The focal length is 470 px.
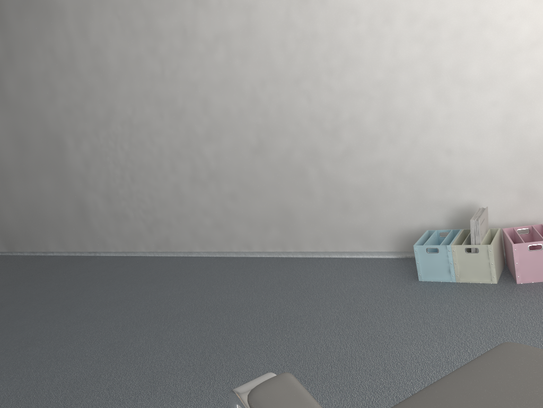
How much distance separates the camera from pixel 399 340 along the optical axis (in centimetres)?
190

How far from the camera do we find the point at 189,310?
2701 millimetres

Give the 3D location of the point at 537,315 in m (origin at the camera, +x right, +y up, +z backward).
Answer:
(1.06, -0.44, -1.87)

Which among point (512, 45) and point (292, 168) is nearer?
point (512, 45)

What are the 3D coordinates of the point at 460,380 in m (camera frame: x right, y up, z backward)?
(0.29, -0.27, -0.73)

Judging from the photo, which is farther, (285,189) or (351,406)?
(285,189)

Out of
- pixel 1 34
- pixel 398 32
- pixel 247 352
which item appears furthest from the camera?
pixel 1 34

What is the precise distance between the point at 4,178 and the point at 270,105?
3.70 m

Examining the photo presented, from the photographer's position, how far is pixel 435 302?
7.08 ft

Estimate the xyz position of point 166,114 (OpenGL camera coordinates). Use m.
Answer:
(-0.79, 0.68, -3.57)

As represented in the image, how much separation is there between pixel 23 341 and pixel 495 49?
3.02 metres

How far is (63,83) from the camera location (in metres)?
4.16

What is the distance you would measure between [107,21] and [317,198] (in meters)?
2.17

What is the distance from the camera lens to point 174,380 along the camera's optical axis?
1.98 meters

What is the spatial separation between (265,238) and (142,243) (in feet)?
4.49

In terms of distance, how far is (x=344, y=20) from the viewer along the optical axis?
2.61 meters

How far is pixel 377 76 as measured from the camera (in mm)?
2596

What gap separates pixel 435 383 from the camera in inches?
29.3

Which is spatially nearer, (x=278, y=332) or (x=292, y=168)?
(x=278, y=332)

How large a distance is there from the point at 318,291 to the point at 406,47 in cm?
138

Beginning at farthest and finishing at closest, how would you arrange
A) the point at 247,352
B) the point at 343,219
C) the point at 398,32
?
the point at 343,219
the point at 398,32
the point at 247,352

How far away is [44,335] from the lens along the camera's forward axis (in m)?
2.81

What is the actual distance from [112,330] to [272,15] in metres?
2.07
